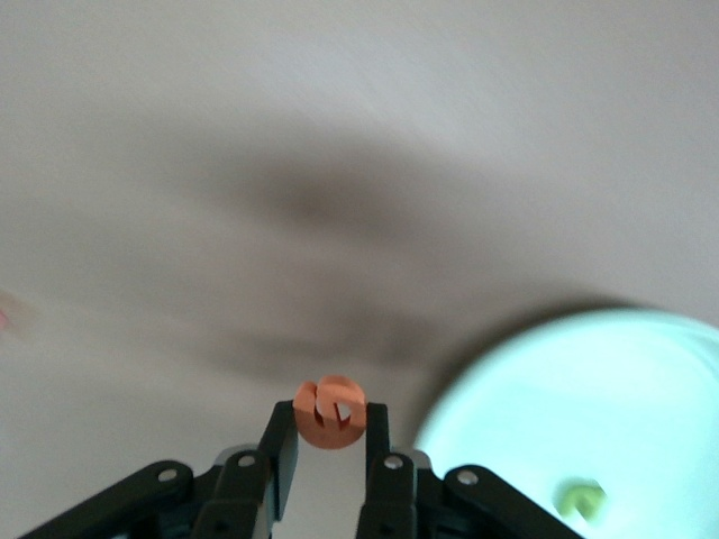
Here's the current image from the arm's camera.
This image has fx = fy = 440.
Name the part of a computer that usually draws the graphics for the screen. the graphics card (GPU)
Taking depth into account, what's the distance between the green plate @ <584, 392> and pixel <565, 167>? about 12.2 cm
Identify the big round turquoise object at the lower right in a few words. a plate
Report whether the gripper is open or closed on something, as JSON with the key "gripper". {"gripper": "closed"}
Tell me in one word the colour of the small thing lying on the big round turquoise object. Green
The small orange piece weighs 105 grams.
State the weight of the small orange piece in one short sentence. The small orange piece weighs 105 grams.
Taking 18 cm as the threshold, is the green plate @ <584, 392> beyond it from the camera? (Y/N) Y
